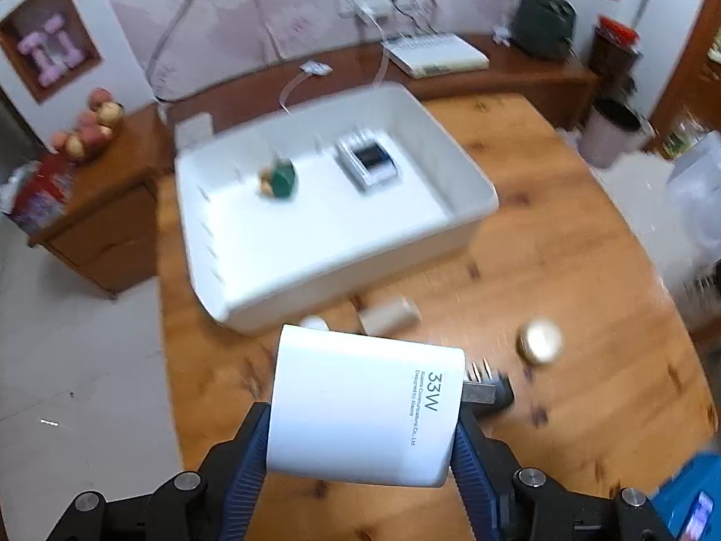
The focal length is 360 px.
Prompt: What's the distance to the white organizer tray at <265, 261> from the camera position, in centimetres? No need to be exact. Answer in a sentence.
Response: The distance between the lens and the white organizer tray at <265, 261> is 42 centimetres.

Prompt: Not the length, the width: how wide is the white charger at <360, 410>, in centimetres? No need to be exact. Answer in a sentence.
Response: Edge to edge, the white charger at <360, 410> spans 6 centimetres.

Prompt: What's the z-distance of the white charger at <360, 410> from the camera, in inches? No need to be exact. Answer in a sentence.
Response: The range from the camera to the white charger at <360, 410> is 4 inches.

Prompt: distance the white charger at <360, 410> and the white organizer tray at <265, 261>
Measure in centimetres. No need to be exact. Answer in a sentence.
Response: The white charger at <360, 410> and the white organizer tray at <265, 261> sit about 35 centimetres from each other.

